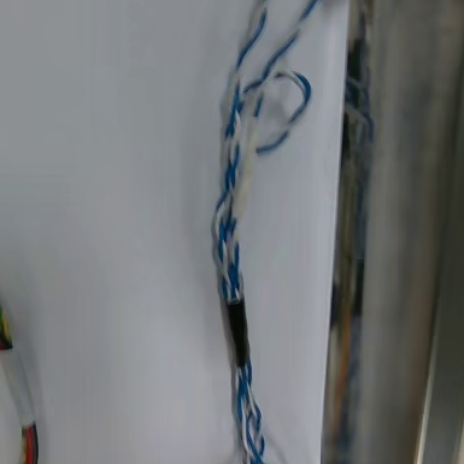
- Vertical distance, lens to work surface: 121 mm
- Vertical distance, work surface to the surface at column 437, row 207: 28 mm
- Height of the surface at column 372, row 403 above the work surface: 16 mm
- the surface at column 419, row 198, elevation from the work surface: 23 mm
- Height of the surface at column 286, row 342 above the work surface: 0 mm
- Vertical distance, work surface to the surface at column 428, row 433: 31 mm
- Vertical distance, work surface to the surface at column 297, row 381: 0 mm
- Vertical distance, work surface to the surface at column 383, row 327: 17 mm
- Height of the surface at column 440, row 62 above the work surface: 25 mm
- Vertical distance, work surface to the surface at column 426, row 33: 20 mm
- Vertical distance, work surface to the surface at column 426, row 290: 28 mm
